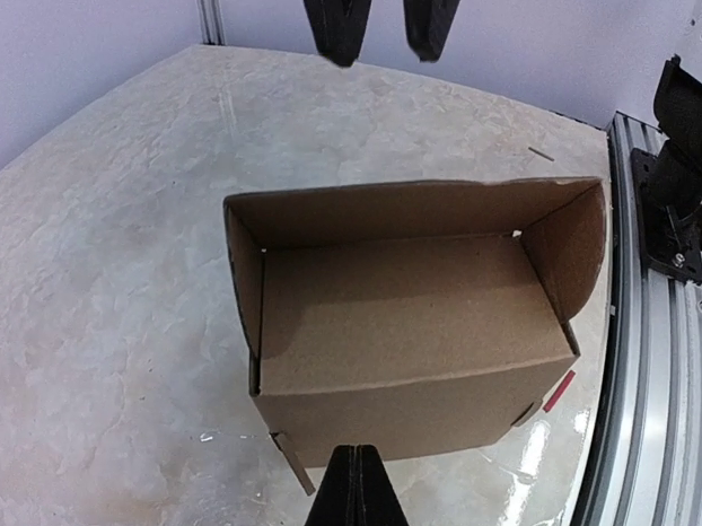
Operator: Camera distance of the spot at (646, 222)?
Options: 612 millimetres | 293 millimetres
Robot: 293 millimetres
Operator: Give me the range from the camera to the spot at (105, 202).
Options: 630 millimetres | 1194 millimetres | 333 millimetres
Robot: 333 millimetres
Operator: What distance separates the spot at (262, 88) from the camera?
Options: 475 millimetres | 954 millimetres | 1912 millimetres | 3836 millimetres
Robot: 475 millimetres
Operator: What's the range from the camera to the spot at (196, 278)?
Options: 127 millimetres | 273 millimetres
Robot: 273 millimetres
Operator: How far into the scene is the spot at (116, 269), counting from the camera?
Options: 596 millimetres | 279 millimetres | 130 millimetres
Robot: 279 millimetres
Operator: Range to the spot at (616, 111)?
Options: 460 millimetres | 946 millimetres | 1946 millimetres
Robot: 460 millimetres
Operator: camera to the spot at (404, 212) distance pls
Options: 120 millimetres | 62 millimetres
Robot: 120 millimetres
